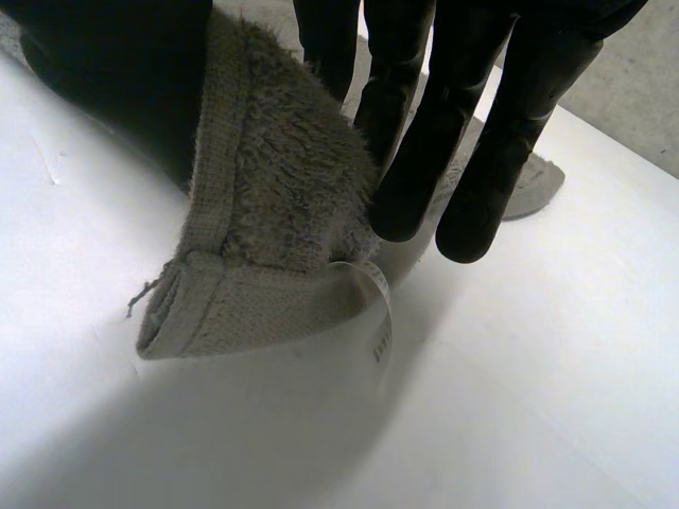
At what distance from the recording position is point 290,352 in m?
0.145

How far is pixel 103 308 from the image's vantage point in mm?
135

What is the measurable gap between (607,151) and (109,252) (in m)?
0.577

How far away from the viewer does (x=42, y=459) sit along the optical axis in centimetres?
10.5

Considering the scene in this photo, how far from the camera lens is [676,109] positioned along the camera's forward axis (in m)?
0.525

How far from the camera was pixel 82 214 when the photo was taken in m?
0.156

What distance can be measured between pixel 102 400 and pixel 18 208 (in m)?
0.081

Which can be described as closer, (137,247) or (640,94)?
(137,247)

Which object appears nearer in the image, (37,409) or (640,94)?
(37,409)

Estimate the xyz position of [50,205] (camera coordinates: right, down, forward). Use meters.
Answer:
(-0.106, -0.017, 0.154)

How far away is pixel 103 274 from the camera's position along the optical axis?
0.143m

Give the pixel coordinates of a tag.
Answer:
(381, 319)

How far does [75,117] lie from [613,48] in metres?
0.623

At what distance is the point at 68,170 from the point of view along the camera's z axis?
16.8cm

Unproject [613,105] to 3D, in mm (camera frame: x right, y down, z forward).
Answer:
(376, -197, 559)

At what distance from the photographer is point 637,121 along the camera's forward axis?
552 mm

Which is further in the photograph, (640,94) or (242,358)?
(640,94)

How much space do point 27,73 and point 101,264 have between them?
123 millimetres
